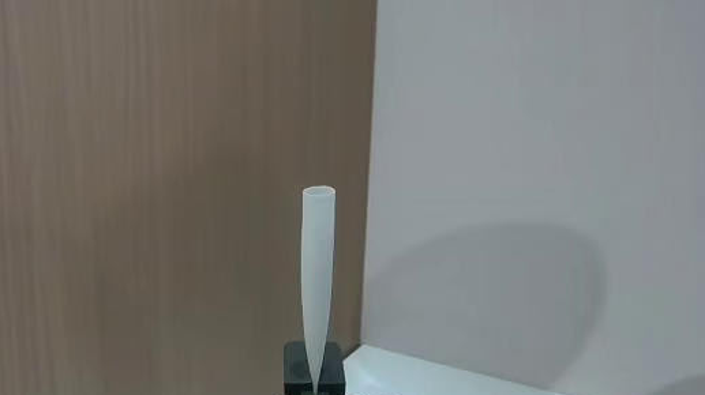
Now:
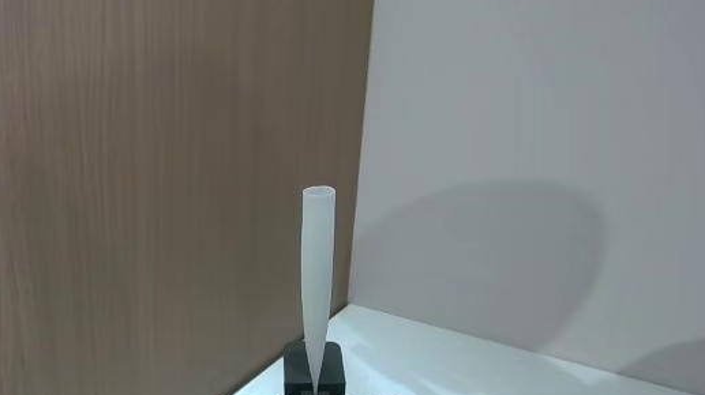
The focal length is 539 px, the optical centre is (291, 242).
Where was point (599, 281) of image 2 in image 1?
[602, 318]
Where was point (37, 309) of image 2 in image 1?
[71, 366]
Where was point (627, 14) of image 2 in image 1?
[610, 68]
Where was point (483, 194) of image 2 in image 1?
[485, 237]
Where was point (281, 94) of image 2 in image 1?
[288, 155]
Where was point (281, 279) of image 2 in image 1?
[294, 325]
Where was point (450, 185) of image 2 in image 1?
[454, 230]
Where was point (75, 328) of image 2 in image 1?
[105, 381]
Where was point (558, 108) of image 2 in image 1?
[551, 155]
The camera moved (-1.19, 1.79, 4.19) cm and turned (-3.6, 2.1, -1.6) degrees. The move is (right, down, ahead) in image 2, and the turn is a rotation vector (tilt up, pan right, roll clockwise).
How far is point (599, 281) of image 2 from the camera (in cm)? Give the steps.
Match in image 1: (602, 318)
Lens distortion: small
With the camera's turn undone = (602, 318) rotated by (3.6, -2.1, 1.6) degrees = (572, 291)
Disparity in x = 572 - 599 = -27 px
Pixels from centre = 572 - 291 = 281 px
Depth = (focal length * move right - pixels from centre * move ahead) / disparity = (539 * (-1.19) - 281 * 4.19) / (-27) = (-641.41 - 1177.39) / (-27) = -1818.8 / (-27) = 67.4 cm
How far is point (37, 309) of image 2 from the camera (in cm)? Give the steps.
Match in image 1: (71, 366)
Lens distortion: small
With the camera's turn undone = (71, 366) rotated by (3.6, -2.1, 1.6) degrees = (47, 326)
Disparity in y = 326 - 309 = 17 px
Pixels from centre = 326 - 242 = 84 px
Depth = (focal length * move down - pixels from centre * move ahead) / disparity = (539 * 1.79 - 84 * 4.19) / 17 = (964.81 - 351.96) / 17 = 612.85 / 17 = 36.1 cm
